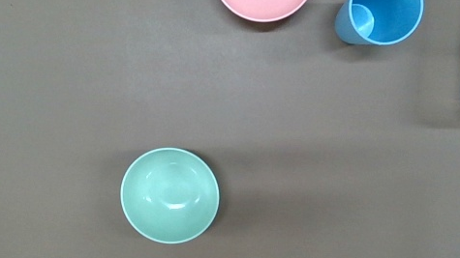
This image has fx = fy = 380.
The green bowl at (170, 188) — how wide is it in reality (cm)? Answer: 13.4 cm
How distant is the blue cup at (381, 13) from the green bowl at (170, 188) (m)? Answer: 0.381 m
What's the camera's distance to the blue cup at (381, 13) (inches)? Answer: 19.6 in
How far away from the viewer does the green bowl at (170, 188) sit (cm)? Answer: 55.9 cm
